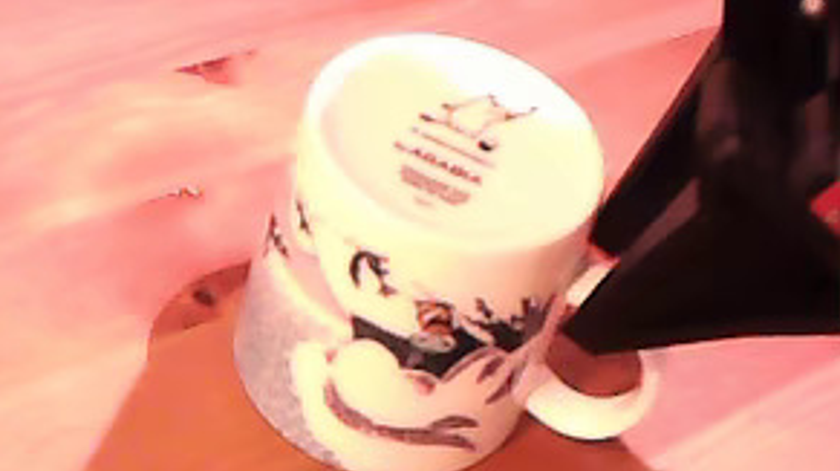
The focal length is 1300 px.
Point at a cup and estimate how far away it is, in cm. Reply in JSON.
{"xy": [417, 264], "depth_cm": 28.5}
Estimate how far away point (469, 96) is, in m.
0.312
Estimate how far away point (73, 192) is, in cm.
37.0
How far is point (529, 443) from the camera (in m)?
0.357
